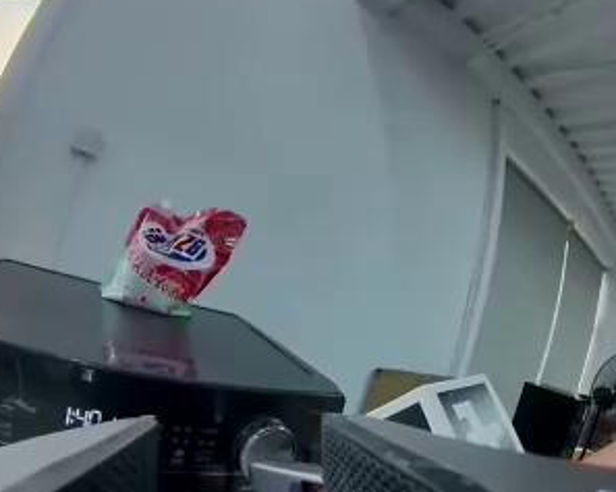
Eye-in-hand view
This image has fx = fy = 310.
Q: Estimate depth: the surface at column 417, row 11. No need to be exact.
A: Around 146 cm.
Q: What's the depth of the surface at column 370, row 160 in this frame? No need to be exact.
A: Roughly 135 cm.
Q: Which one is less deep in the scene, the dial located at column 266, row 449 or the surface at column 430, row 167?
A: Should be the dial located at column 266, row 449.
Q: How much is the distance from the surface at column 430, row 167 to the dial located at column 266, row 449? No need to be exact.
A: I'd say 155 cm.
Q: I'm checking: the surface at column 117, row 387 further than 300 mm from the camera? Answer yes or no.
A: no
